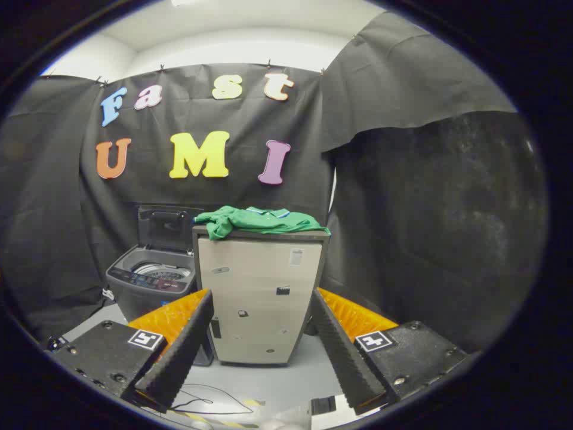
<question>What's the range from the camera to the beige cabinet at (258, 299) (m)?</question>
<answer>0.568 meters</answer>
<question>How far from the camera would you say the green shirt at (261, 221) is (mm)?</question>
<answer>538 millimeters</answer>
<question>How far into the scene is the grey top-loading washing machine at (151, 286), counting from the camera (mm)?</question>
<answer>486 millimeters</answer>
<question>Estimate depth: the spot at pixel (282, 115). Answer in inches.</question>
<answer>39.4 inches</answer>
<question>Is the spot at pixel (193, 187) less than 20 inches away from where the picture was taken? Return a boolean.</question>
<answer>false</answer>
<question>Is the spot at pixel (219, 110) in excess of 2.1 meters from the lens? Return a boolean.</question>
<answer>false</answer>
